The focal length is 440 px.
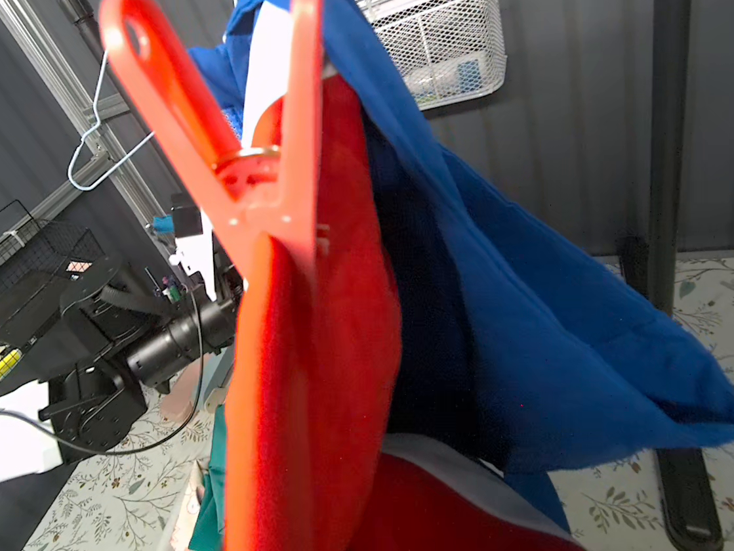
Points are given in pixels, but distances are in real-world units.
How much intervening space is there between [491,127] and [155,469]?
29.91 inches

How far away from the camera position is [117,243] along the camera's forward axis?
929mm

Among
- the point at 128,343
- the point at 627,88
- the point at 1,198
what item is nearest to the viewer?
the point at 128,343

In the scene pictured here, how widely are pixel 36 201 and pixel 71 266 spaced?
0.15m

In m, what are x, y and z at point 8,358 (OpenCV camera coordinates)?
(-0.549, 0.120, 0.604)

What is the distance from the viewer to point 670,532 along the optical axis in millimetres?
505

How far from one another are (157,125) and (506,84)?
650 millimetres

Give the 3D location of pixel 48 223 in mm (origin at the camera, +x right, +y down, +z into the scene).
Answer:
(-626, -93, 766)

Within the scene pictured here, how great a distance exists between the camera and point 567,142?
2.248ft

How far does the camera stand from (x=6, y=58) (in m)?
0.70

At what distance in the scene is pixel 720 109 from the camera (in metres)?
0.62

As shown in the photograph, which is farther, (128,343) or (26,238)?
(26,238)

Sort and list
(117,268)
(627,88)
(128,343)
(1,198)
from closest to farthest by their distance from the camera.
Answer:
1. (117,268)
2. (128,343)
3. (627,88)
4. (1,198)

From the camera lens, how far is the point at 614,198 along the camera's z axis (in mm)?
731

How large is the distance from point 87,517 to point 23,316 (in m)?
0.33

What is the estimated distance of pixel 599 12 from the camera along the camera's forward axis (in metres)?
0.56

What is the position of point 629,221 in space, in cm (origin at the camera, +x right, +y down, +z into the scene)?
(39.0, -8.2, 75.4)

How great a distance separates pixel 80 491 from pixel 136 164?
2.047 ft

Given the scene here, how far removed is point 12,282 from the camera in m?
0.70

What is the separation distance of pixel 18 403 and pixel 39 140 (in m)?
0.65

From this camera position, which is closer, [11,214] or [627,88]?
[627,88]

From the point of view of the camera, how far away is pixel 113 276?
0.35 meters

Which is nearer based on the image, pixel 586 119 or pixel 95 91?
pixel 586 119
